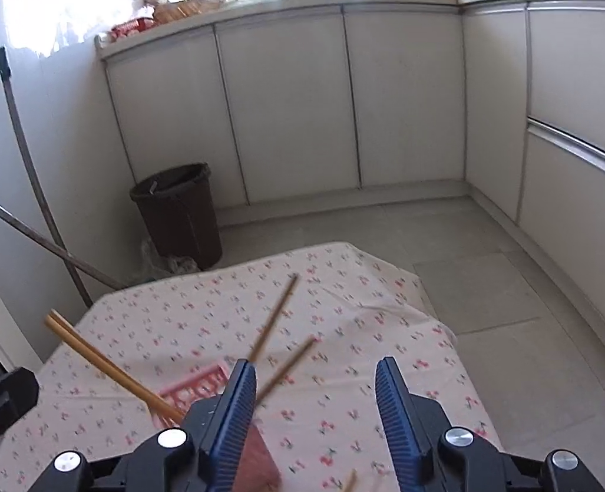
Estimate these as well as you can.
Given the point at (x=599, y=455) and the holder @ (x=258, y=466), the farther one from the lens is the point at (x=599, y=455).
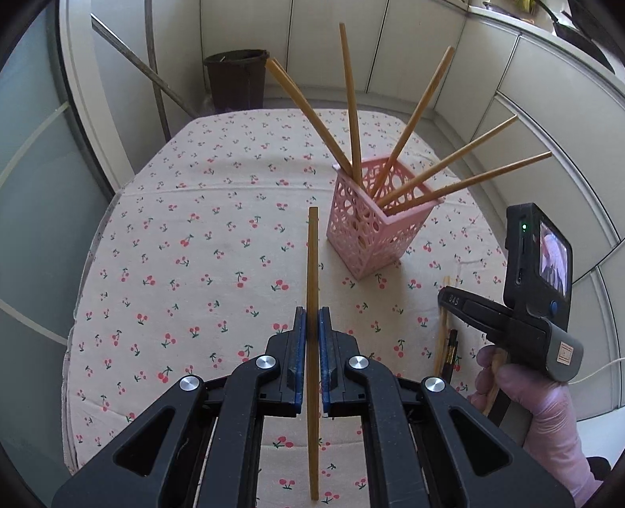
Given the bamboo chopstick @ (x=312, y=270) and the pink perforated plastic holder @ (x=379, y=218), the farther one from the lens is the pink perforated plastic holder.
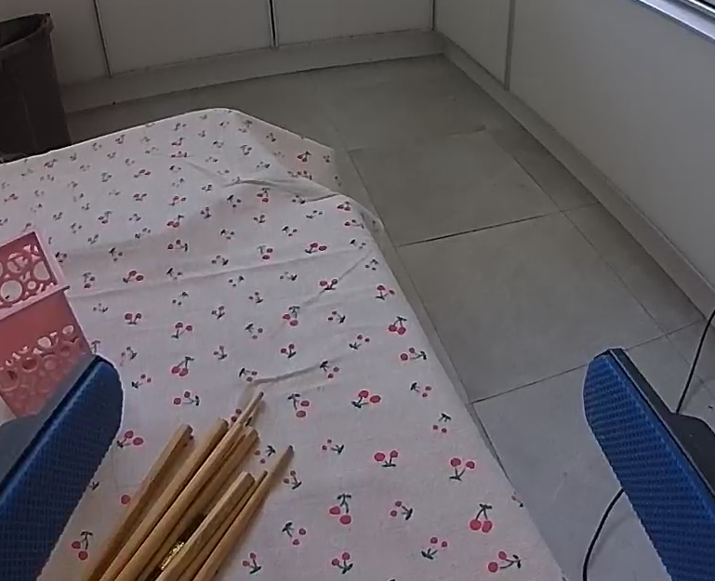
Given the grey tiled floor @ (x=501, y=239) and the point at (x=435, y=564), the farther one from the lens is the grey tiled floor @ (x=501, y=239).
